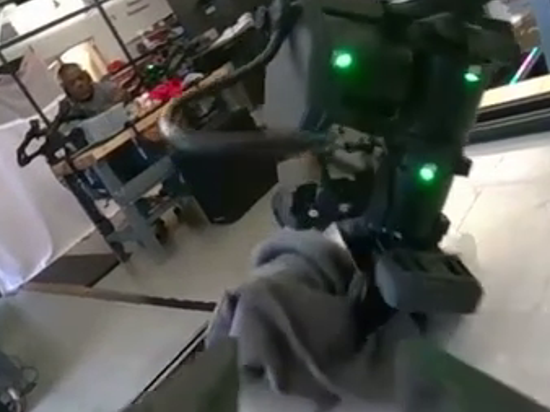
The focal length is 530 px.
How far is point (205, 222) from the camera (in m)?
3.996
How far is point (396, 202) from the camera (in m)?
0.322
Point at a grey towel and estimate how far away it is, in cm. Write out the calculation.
Location: (285, 315)
Edges: (272, 385), (355, 267)
Apparent span = sqrt((355 - 272)^2 + (385 - 267)^2) = 144 px
True span: about 9.3 cm
Distance from the camera = focal length * true span / apparent span = 530 * 9.3 / 144 = 34.2 cm
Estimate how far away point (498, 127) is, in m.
0.607
